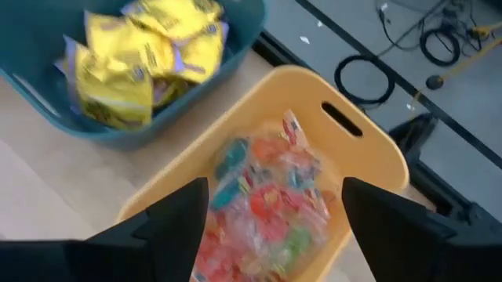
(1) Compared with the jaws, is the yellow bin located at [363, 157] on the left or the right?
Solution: It's right for the yellow bin located at [363, 157].
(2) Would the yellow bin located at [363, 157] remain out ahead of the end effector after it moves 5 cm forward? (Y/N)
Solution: Y
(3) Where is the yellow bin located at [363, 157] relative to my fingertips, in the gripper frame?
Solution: Go 9.1 cm right, 3.8 cm down and 11.8 cm forward.
